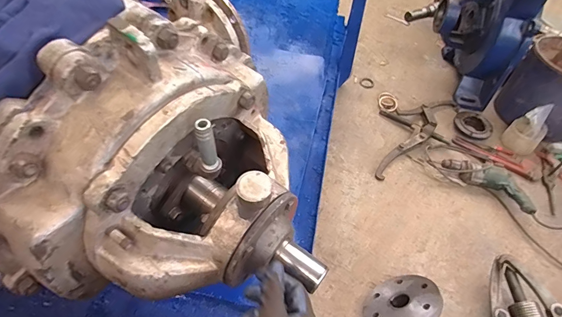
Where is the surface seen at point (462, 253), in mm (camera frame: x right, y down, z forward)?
(533, 279, 1028)

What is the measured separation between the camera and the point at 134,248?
44.0 cm

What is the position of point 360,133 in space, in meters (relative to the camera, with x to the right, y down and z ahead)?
(0.297, -0.094, 1.323)

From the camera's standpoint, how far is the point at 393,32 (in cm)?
179.4

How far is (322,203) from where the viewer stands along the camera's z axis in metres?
1.101

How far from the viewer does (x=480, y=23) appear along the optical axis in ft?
4.431

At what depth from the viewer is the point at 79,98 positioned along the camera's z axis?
0.419 metres

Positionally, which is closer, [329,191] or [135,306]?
[135,306]

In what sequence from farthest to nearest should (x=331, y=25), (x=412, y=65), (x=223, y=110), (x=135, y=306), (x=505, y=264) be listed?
(x=412, y=65) > (x=331, y=25) > (x=505, y=264) > (x=135, y=306) > (x=223, y=110)

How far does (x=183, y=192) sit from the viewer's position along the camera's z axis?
0.525 m

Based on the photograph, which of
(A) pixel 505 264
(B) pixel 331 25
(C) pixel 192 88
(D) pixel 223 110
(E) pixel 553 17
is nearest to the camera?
(C) pixel 192 88

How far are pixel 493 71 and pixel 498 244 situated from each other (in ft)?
2.201

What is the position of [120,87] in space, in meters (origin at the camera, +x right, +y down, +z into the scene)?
(-0.191, -0.084, 0.429)

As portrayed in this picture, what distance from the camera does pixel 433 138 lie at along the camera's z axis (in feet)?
4.239

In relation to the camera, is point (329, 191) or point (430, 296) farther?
point (329, 191)

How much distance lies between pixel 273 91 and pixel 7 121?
751 mm

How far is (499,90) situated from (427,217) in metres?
0.710

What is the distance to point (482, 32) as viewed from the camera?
1329 mm

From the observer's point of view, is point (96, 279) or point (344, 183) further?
point (344, 183)

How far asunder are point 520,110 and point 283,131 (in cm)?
96.6

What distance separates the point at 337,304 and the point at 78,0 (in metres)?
0.825

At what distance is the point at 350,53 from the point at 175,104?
34.86 inches

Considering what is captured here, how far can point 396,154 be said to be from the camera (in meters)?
1.237
